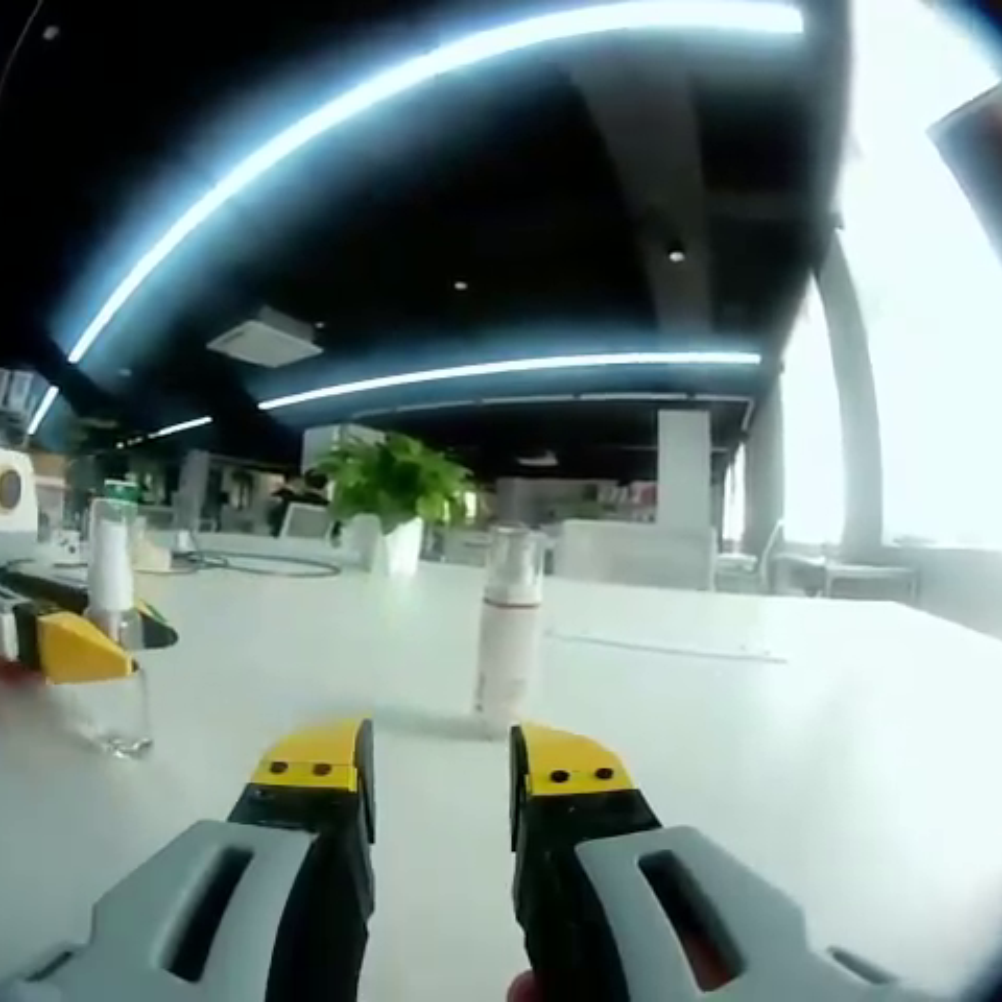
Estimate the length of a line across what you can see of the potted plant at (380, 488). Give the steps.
Real span ~ 26.7 cm
Edge pixels: (333, 449), (423, 524)
Apparent span = sqrt((423 - 333)**2 + (524 - 449)**2) = 117 px
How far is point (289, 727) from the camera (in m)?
0.220
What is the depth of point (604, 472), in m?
5.017
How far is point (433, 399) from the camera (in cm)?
494.7
